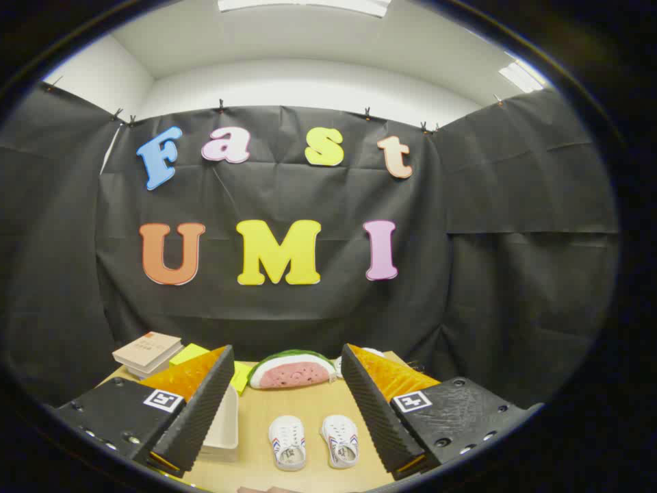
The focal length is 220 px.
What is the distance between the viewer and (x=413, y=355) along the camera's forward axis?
97.4cm

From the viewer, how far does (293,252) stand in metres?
0.886

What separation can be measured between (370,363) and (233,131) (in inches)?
42.93

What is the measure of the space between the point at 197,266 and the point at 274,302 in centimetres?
36.5

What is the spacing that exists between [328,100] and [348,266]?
3.176 ft

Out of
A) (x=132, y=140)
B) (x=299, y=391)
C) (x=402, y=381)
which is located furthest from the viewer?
(x=132, y=140)

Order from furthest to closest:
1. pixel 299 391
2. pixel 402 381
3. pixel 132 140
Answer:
1. pixel 132 140
2. pixel 299 391
3. pixel 402 381

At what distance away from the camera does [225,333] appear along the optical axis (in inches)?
31.27

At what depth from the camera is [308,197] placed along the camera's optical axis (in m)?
0.895

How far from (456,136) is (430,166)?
0.868 ft

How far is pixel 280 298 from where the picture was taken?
2.839 feet

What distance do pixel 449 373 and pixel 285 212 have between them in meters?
1.232

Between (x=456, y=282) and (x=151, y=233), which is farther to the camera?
(x=456, y=282)

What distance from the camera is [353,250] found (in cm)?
93.2

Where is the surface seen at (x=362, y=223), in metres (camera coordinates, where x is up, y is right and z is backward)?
(0.113, 0.148, -0.942)

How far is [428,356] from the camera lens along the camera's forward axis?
3.216 ft

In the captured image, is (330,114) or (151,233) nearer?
(151,233)

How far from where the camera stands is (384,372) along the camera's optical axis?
0.333 ft

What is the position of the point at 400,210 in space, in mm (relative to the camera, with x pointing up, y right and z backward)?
(187, 333, -960)

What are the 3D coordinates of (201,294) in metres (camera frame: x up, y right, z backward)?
(-0.231, -0.520, -0.785)

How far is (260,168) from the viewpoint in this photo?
2.811ft

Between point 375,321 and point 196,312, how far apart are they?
794 millimetres

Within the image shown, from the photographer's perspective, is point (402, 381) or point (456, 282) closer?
point (402, 381)
